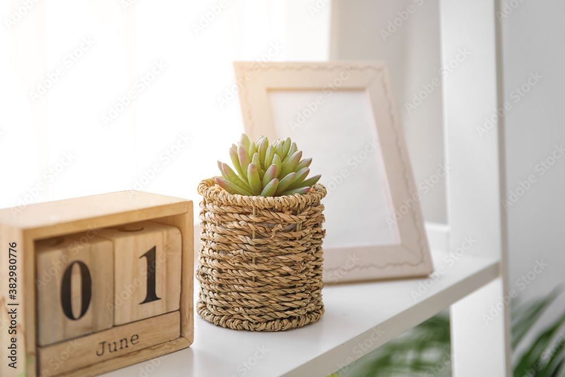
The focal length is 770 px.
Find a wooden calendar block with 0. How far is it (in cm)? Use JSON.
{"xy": [73, 286], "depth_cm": 50.1}
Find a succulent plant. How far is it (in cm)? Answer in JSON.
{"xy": [266, 168], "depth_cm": 58.9}
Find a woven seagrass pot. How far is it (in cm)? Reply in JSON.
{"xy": [260, 259], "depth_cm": 57.1}
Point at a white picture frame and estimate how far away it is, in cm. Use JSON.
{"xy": [390, 157], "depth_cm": 74.4}
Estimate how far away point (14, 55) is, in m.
0.61
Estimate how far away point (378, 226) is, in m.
0.72
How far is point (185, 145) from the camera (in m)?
0.75
